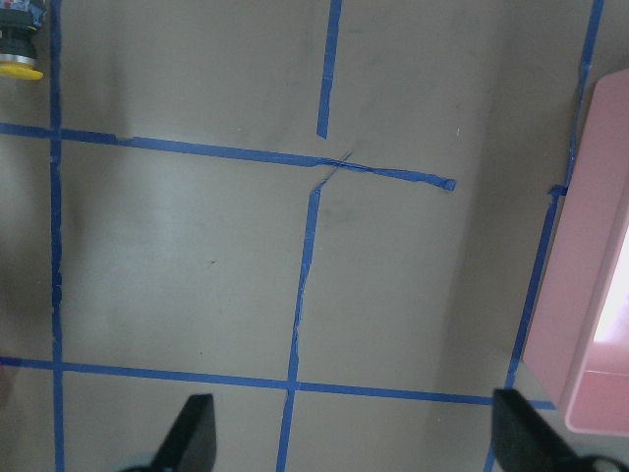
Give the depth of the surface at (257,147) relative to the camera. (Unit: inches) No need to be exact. 17
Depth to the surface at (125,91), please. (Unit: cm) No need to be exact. 42
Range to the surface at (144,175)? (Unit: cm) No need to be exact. 44
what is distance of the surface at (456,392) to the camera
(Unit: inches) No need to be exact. 20
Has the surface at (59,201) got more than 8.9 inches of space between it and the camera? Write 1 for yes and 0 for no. 1
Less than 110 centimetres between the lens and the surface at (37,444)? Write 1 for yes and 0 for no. 1
